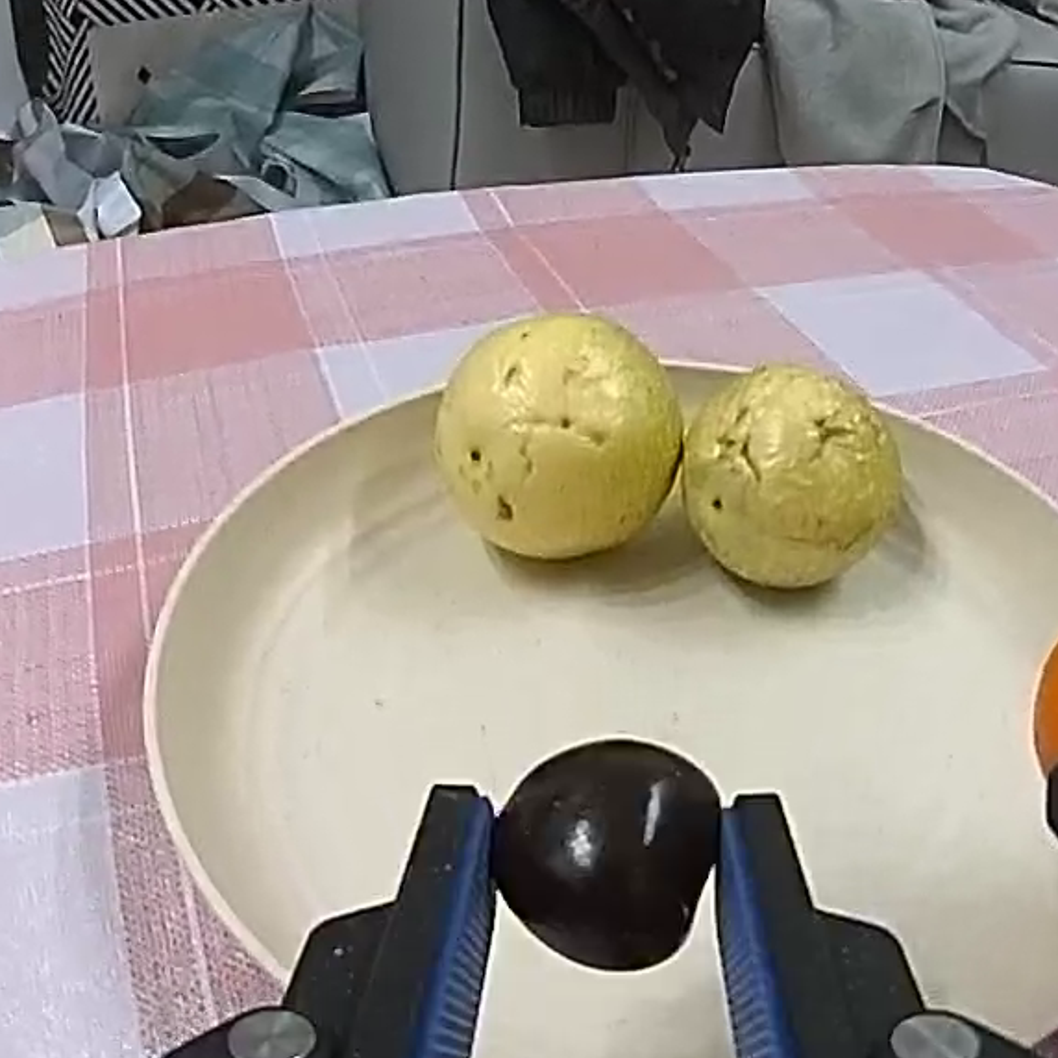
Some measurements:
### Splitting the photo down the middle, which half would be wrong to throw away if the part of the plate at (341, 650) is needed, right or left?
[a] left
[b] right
a

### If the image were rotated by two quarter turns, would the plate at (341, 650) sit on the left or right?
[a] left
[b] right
b

